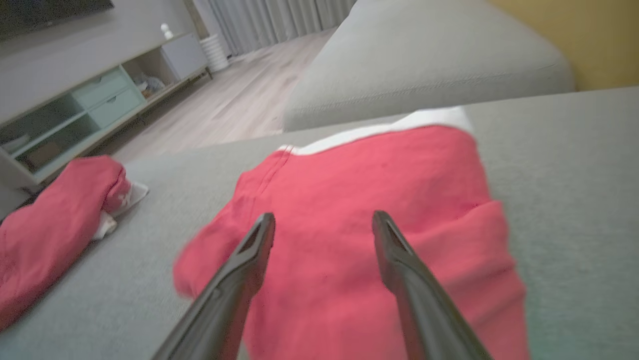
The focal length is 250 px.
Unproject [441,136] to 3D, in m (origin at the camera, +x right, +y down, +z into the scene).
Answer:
(0.072, -0.038, 0.145)

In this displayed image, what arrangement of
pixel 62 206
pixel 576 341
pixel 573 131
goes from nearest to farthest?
pixel 576 341
pixel 573 131
pixel 62 206

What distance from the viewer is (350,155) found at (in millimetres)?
159

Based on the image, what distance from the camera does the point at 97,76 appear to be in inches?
66.07

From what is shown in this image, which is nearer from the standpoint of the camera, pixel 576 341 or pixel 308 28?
pixel 576 341

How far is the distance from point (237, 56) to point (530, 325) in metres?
4.098

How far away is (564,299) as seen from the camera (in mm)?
115

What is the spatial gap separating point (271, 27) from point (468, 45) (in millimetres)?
3456

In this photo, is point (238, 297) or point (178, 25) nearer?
point (238, 297)

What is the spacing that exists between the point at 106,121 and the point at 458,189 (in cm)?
237.0

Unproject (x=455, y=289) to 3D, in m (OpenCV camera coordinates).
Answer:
(0.054, 0.036, 0.098)

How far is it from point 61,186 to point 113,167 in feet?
0.183

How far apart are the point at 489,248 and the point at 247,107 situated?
5.897ft

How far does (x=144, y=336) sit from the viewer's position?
168 mm

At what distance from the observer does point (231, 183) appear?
0.916 ft

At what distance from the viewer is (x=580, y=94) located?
0.239m

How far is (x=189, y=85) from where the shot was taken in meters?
2.829

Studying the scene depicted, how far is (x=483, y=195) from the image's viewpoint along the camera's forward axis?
0.129 m

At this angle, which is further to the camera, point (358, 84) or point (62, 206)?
point (358, 84)

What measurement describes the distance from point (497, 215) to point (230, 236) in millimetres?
138

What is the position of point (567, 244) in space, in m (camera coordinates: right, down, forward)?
(0.138, 0.025, 0.132)

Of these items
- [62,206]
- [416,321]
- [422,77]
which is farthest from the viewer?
[422,77]

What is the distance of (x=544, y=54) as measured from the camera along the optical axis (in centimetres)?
40.0
